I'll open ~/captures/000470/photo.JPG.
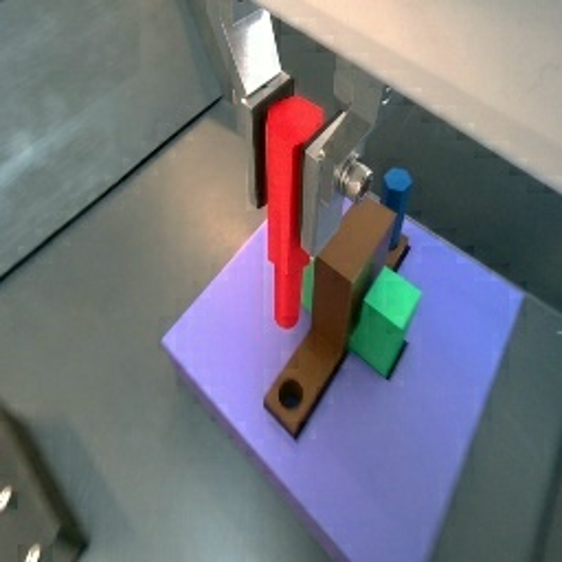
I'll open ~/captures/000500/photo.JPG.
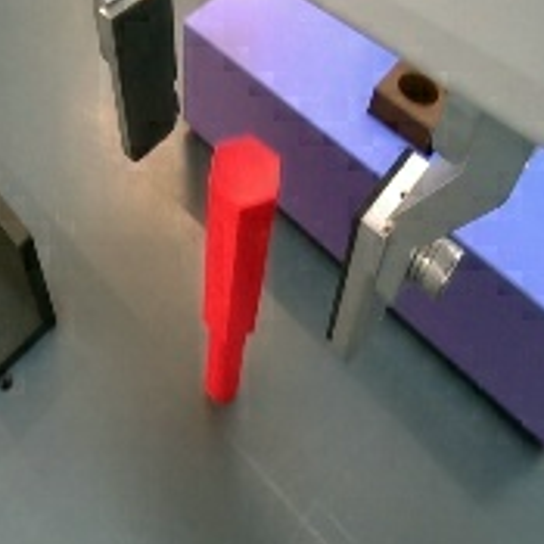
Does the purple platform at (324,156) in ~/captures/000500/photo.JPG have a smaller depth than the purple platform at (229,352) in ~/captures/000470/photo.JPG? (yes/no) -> Yes
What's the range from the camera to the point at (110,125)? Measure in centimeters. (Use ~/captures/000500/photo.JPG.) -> 28.9cm
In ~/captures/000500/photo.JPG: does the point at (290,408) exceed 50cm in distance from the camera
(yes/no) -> No
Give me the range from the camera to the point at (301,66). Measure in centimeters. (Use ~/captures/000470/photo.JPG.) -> 45.3cm
